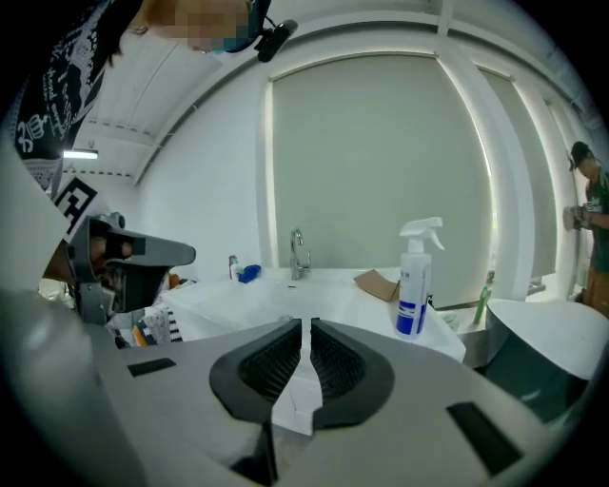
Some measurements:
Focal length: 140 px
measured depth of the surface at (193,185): 110.6 cm
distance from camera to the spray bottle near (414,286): 22.8 cm
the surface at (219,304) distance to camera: 47.5 cm
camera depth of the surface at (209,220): 102.7 cm
